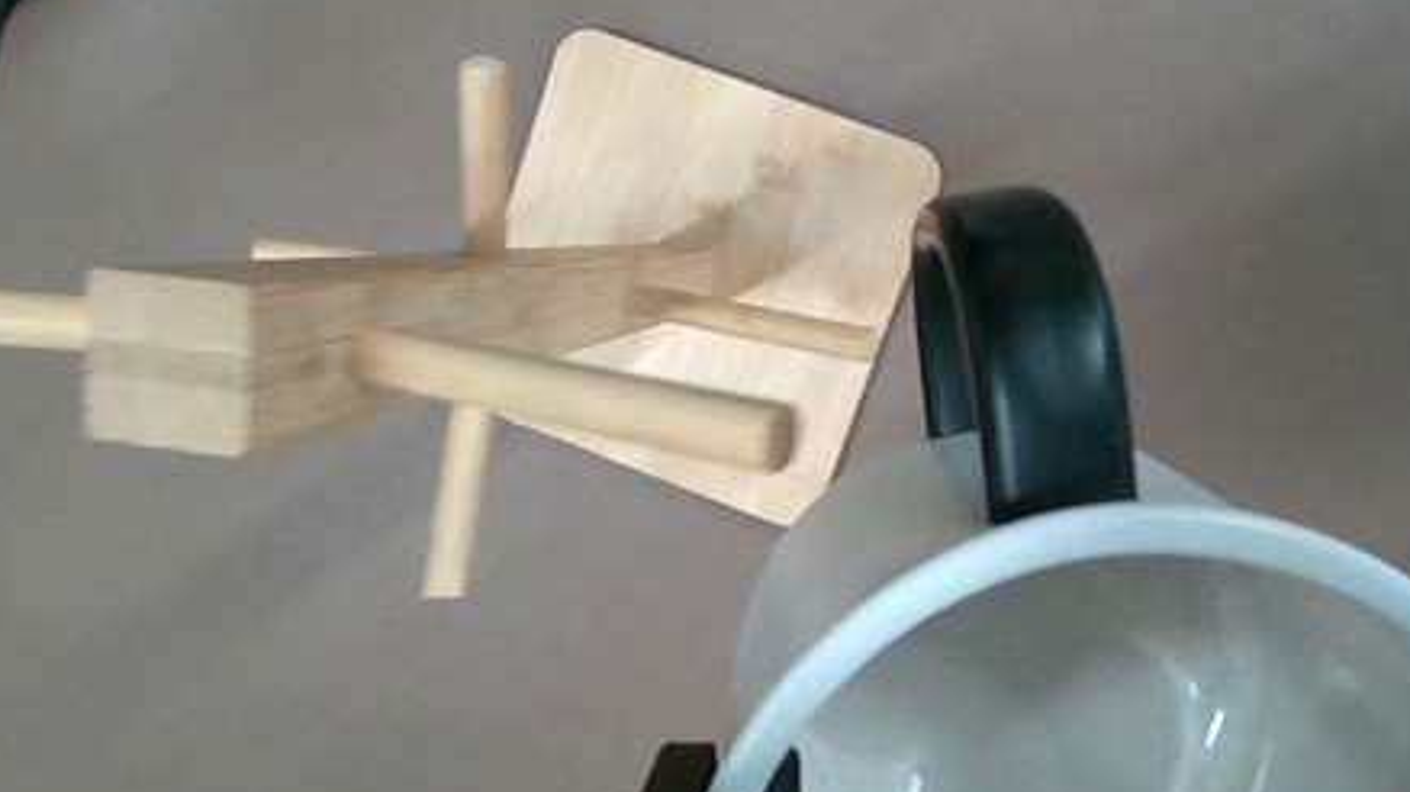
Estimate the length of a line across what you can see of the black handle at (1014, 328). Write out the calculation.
Actual span ≈ 3.6 cm
Edge pixels: (993, 193), (1043, 511)
Span in the image = sqrt((1043 - 993)^2 + (511 - 193)^2) = 322 px
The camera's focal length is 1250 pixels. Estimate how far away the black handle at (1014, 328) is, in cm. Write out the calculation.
Depth = focal length * actual span / span in the image = 1250 * 3.6 / 322 = 14.0 cm
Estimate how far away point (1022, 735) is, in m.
0.194
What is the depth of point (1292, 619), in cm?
16.8
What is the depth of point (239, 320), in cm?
17.4
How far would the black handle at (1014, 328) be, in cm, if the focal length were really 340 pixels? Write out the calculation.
Depth = focal length * actual span / span in the image = 340 * 3.6 / 322 = 3.8 cm
